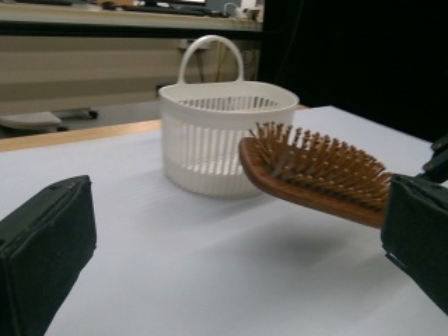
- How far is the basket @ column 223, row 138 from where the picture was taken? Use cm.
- The basket @ column 223, row 138 sits about 29.7cm away.
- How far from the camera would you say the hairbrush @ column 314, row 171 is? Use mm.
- That's 216mm.
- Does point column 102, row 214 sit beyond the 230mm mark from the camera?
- Yes.
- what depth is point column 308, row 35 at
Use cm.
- Roughly 149.1cm.
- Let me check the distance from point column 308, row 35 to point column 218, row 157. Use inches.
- 55.2in
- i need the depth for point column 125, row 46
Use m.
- About 1.393m from the camera.
